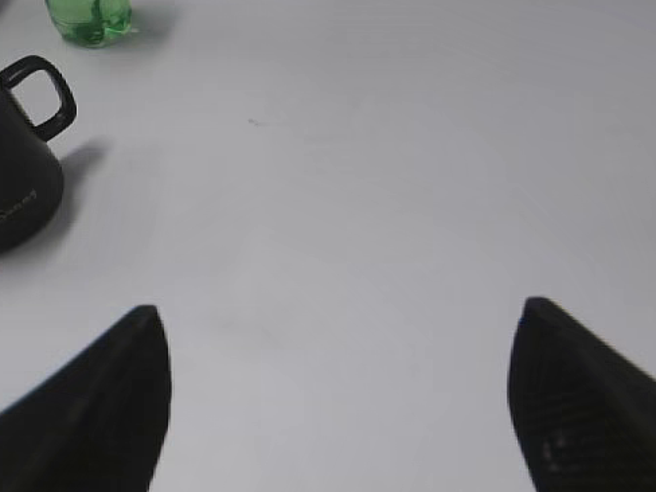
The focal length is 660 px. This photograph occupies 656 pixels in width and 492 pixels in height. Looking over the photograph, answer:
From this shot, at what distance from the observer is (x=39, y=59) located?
1.292 ft

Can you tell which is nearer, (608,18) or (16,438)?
(16,438)

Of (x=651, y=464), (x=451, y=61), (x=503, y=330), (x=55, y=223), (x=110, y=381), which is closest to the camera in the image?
(x=651, y=464)

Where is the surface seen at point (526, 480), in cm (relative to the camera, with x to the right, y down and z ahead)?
(9.2, 10.9, 31.1)

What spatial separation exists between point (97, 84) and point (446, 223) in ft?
0.919

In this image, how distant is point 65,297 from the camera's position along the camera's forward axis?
15.09 inches

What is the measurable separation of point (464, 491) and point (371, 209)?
172 mm

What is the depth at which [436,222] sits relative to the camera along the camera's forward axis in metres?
0.400

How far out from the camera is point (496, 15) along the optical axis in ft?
1.705

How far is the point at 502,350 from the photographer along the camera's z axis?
349mm

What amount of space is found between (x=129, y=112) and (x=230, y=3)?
5.59 inches

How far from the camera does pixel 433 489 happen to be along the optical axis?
0.311 metres

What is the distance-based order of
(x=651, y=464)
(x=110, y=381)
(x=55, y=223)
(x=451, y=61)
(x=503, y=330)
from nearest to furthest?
(x=651, y=464) < (x=110, y=381) < (x=503, y=330) < (x=55, y=223) < (x=451, y=61)

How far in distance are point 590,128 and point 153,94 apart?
1.015 feet

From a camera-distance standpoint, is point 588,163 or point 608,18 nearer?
point 588,163

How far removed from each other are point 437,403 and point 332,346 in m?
0.062

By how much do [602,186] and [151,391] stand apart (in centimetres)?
36.6

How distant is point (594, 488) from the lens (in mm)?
90

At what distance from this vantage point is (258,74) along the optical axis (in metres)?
0.490

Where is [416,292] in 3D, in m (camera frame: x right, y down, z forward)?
(0.050, 0.026, 0.373)

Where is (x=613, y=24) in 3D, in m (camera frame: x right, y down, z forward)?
(0.224, -0.173, 0.506)

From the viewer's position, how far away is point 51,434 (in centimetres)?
8.0
